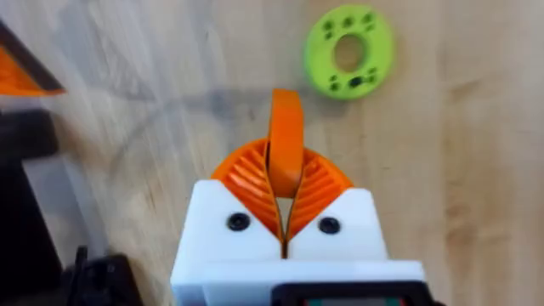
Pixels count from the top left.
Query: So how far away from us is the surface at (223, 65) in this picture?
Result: 31.6 centimeters.
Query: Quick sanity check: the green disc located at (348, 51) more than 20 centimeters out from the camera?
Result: Yes.
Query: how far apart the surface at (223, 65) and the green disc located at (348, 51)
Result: 12.9 centimeters.
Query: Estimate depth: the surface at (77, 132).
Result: 31.7 centimeters.
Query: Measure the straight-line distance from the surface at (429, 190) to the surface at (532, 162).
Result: 13.6 centimeters.
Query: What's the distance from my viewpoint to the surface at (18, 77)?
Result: 14.2 centimeters.
